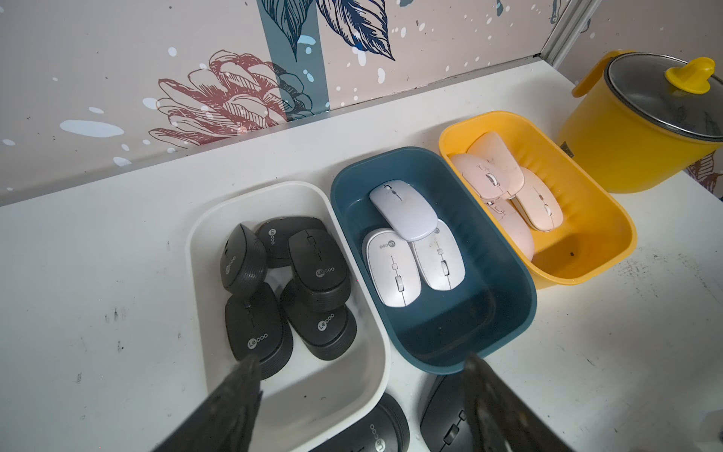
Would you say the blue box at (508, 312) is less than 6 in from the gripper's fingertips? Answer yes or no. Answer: No
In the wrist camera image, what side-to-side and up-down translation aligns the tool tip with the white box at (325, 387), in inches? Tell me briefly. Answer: Move 1.4 in to the left and 7.1 in down.
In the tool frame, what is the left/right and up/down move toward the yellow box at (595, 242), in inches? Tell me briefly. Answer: Shift 12.5 in to the right and 3.6 in down.
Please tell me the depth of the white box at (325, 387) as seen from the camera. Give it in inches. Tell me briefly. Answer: 10.5 in.
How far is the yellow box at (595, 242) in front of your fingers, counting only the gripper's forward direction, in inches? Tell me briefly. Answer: Estimated 9.1 in.
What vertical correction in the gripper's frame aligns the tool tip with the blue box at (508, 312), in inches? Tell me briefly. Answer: The gripper should go 5.0 in down.
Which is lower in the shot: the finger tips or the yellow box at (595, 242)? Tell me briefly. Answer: The finger tips are lower in the shot.
